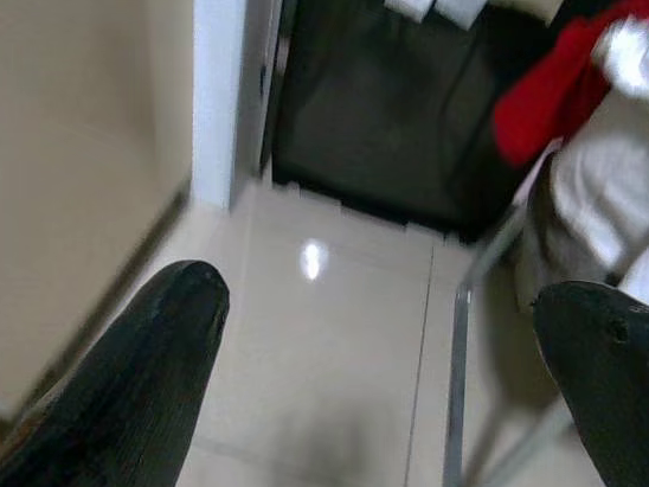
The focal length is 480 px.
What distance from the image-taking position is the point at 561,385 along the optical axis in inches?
3.56

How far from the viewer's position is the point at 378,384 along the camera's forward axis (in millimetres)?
855

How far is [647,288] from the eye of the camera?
48.7 centimetres

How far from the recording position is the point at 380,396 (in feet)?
2.76

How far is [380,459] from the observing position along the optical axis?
77.7 centimetres

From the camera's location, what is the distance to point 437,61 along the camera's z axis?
2.968 feet

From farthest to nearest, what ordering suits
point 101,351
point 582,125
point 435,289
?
point 435,289 > point 582,125 > point 101,351

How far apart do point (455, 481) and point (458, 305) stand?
35.4cm

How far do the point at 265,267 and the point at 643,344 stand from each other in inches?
36.17

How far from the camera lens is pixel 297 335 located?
892 mm

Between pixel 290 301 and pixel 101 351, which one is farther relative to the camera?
pixel 290 301

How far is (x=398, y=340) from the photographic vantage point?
0.91m

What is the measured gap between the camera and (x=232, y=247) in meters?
0.99

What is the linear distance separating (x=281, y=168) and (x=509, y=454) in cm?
78.2

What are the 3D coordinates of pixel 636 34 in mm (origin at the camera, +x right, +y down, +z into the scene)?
(306, -205, 460)

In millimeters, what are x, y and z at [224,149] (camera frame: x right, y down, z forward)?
(-197, -185, 962)

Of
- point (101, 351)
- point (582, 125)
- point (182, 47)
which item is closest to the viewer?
point (101, 351)

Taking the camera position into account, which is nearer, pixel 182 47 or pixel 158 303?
pixel 158 303

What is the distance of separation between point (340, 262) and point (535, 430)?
512 millimetres

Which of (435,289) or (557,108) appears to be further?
(435,289)

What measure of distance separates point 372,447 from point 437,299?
1.109 ft

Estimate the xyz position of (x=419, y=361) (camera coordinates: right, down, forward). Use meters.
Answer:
(0.179, 0.222, 0.890)

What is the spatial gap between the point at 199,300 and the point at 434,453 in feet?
2.65
